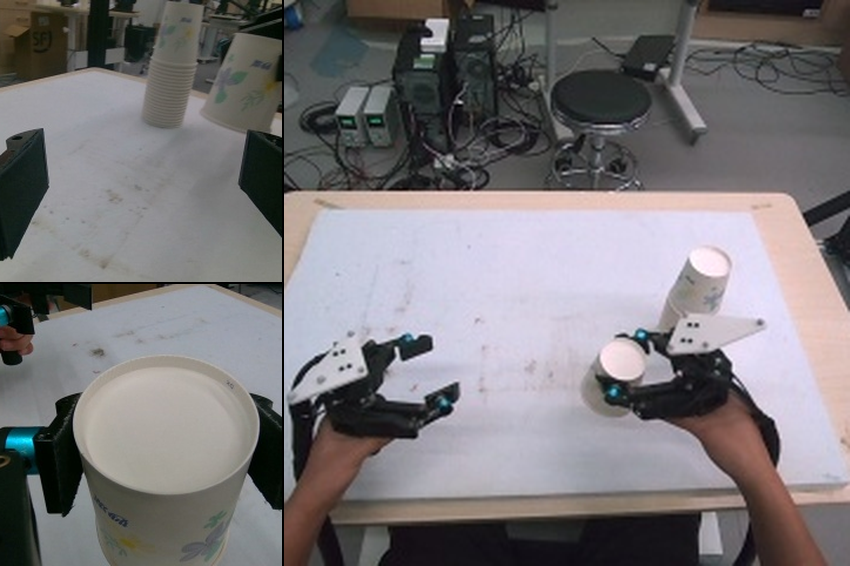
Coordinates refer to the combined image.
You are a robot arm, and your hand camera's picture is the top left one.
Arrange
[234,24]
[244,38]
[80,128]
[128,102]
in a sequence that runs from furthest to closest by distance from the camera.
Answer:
[234,24] → [128,102] → [80,128] → [244,38]

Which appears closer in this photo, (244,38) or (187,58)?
(244,38)

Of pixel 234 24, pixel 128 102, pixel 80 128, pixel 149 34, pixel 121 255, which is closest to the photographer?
pixel 121 255

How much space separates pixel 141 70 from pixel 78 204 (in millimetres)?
3180

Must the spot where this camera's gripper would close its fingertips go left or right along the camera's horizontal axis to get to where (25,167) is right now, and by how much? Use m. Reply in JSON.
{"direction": "left", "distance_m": 0.038}

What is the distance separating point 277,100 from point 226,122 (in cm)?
4.7

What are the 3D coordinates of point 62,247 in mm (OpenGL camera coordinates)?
(-60, -82, -192)

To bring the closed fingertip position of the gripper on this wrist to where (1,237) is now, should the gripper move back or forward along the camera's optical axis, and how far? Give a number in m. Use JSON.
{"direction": "back", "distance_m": 0.047}

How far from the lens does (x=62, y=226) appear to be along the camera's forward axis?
0.210 metres

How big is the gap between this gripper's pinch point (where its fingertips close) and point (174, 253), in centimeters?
12.5

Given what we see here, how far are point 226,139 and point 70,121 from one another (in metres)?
0.246

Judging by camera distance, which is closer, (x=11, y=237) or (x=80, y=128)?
(x=11, y=237)

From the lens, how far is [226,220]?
0.248m

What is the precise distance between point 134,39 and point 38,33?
1399 millimetres

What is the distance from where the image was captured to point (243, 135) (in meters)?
0.439

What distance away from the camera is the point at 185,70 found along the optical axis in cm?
37.9

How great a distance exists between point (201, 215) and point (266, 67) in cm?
14.4

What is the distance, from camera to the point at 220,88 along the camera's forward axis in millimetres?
244

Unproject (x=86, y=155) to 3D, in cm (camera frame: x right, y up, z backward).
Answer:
(-6.8, -1.8, -31.2)

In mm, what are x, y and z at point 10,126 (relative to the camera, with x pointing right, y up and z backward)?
(-187, 21, -351)

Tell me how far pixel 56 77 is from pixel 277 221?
1.961 ft

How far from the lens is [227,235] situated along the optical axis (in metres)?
0.231

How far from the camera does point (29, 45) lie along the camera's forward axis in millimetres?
2312

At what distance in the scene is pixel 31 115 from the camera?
0.392 metres

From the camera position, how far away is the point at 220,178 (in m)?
0.313

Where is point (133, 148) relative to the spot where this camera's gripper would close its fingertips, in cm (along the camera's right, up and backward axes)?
(-1.1, -0.3, -23.1)
